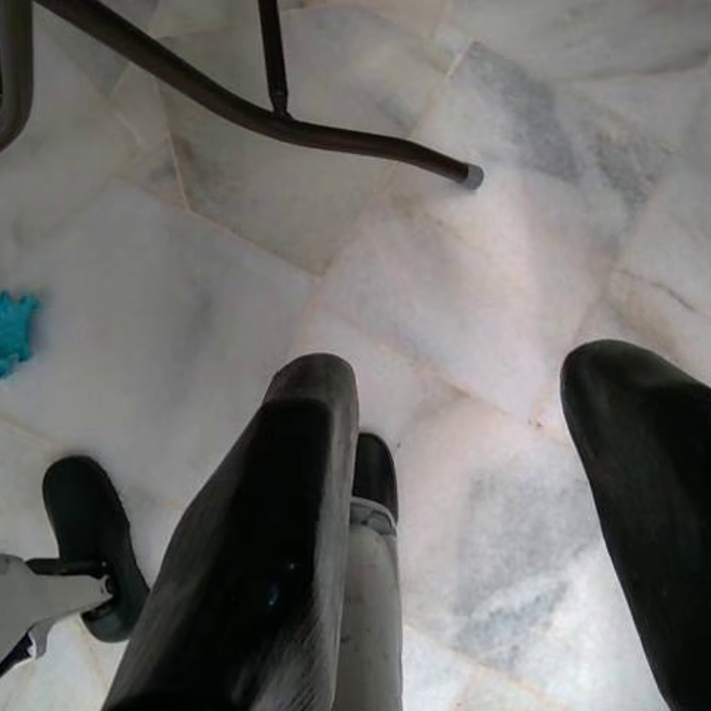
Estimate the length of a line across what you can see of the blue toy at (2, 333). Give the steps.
Actual size ≈ 9.2 cm
Endpoints: (1, 378), (4, 292)
Size in pixels = √((4 - 1)² + (378 - 292)²) = 86 px
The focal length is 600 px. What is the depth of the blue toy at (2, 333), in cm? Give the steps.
Distance from the camera = focal length · actual size / size in pixels = 600 · 9.2 / 86 = 64.2 cm
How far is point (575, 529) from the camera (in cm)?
64.1
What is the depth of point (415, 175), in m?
0.681
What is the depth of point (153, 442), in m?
0.641
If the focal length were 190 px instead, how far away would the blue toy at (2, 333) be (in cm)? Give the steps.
Distance from the camera = focal length · actual size / size in pixels = 190 · 9.2 / 86 = 20.3 cm
